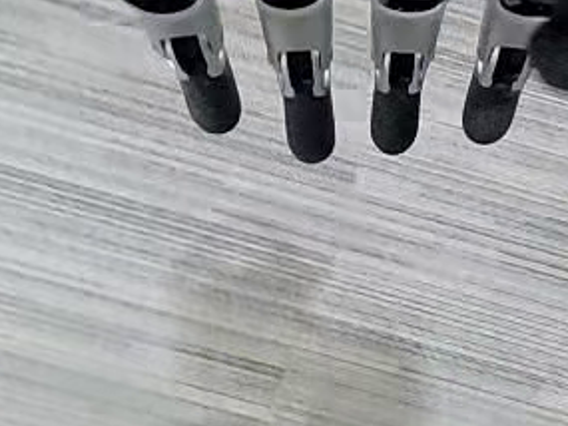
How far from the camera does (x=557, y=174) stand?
0.568 m

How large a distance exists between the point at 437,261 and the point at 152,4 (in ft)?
1.543

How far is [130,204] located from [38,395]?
170mm

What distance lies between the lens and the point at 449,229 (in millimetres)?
555

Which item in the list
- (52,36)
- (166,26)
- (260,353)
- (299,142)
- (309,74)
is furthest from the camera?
(52,36)

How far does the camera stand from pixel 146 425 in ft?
1.684

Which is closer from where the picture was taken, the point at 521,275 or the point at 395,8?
the point at 395,8

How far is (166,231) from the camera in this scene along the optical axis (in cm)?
55.4

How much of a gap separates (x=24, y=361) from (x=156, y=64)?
0.924 ft

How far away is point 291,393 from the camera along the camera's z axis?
1.701ft

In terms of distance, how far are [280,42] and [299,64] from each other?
0.010 metres

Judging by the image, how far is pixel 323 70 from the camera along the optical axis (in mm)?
166

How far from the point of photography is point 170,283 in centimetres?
54.2

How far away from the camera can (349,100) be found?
0.589 meters

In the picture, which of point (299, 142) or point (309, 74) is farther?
point (299, 142)

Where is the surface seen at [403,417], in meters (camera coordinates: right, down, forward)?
(0.100, 0.171, 0.512)

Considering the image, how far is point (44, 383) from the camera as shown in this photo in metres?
0.525

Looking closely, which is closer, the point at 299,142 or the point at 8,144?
the point at 299,142

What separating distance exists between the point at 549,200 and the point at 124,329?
39.4cm

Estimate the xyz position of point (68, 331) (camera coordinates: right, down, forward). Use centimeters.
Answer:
(-17.5, 9.8, 53.4)

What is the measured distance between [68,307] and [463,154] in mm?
372

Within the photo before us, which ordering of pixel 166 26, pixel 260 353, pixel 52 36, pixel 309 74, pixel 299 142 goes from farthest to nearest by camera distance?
1. pixel 52 36
2. pixel 260 353
3. pixel 299 142
4. pixel 309 74
5. pixel 166 26

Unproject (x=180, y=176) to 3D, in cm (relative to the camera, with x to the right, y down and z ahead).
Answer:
(-9.1, -3.3, 56.8)
